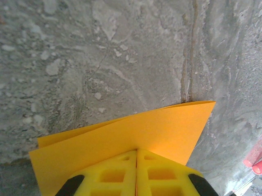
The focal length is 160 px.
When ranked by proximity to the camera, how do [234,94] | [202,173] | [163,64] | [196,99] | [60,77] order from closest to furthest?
[60,77] < [163,64] < [196,99] < [234,94] < [202,173]

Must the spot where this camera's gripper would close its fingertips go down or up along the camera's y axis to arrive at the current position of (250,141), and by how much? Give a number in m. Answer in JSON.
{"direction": "down", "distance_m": 0.029}

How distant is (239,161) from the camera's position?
0.877 ft

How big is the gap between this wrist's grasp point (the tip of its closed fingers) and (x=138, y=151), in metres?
0.010

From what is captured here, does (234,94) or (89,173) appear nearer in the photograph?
(89,173)

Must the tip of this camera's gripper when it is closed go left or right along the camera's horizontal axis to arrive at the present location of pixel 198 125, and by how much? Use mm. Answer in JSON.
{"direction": "right", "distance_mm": 45}

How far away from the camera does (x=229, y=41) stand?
8.6 centimetres

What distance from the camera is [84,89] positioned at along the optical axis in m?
0.056

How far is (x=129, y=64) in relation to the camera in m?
0.060

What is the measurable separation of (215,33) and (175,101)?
38 millimetres

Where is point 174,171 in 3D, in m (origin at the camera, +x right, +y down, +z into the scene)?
(0.017, 0.030, 0.066)

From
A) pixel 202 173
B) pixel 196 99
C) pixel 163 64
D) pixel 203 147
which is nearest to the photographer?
pixel 163 64

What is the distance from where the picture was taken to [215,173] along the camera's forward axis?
0.721 feet

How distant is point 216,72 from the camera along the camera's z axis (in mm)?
95

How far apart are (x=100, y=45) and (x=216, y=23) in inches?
2.28

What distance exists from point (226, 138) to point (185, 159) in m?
0.069

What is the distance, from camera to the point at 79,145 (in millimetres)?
66

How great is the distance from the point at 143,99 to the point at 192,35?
0.036 m

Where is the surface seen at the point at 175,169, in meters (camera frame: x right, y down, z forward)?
(0.018, 0.030, 0.066)

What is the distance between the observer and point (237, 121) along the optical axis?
0.523ft

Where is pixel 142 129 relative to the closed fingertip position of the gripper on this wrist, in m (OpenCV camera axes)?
(0.003, -0.019, -0.011)

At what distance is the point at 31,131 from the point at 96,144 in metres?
0.026

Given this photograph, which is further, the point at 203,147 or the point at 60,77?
the point at 203,147

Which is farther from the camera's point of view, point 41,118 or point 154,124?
point 154,124

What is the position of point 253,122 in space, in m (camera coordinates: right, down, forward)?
(0.148, 0.030, 0.195)

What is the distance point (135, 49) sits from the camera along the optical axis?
59mm

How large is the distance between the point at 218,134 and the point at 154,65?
0.118 metres
